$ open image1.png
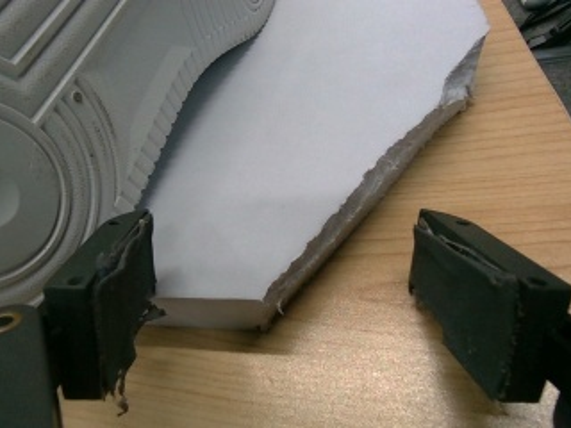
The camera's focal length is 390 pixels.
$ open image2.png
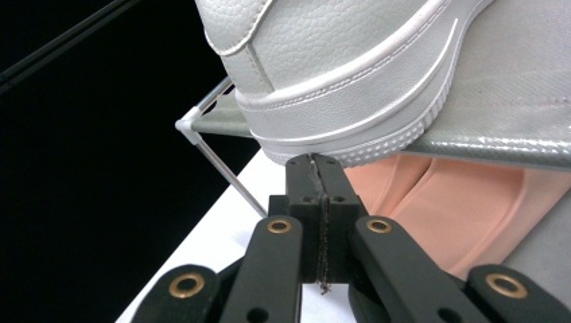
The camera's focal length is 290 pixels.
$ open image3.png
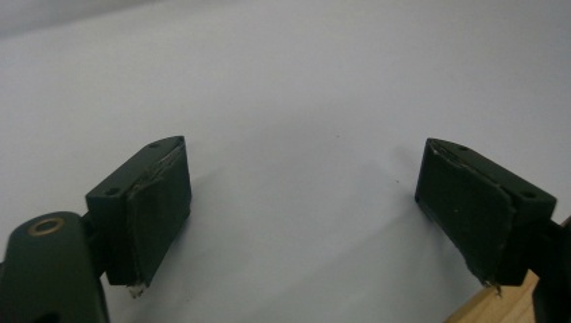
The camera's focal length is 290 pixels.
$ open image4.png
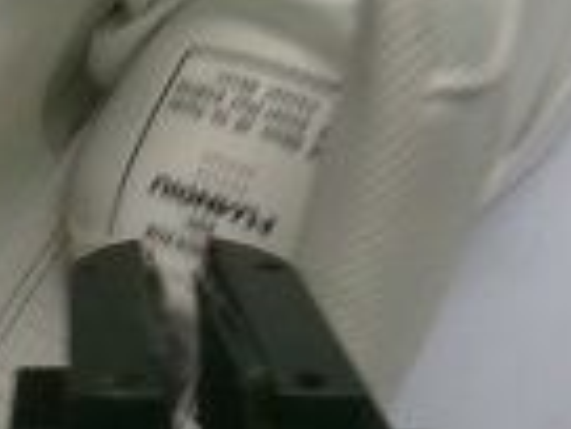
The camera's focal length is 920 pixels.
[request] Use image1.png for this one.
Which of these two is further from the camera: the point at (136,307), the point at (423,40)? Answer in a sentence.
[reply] The point at (423,40) is deeper.
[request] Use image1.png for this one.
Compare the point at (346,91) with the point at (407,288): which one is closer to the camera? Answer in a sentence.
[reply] I'd say the point at (407,288).
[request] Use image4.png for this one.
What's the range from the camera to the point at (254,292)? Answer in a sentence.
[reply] It's about 9.6 cm away.
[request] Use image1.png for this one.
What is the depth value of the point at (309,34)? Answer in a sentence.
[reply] That's 17.6 cm.
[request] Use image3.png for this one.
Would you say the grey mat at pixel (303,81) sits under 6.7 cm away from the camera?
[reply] Nope.
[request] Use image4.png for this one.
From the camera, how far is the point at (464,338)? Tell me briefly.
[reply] 20.2 cm from the camera.
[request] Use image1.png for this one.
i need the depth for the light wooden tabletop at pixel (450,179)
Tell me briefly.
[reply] 13.2 cm or so.
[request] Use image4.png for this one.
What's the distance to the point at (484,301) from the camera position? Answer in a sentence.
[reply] It's about 20.7 cm away.
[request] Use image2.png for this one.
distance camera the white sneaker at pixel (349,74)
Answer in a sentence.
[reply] The camera is 8.6 cm from the white sneaker at pixel (349,74).
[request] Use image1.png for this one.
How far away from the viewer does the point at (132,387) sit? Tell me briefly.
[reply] Depth: 10.9 cm.
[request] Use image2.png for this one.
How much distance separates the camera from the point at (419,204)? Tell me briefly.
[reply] Depth: 26.7 cm.
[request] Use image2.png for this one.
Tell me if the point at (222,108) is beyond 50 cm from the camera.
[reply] Nope.
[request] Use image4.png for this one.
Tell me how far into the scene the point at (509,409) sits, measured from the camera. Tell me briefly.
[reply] Maybe 19.3 cm.
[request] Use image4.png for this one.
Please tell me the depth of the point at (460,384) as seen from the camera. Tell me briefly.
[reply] 19.6 cm.
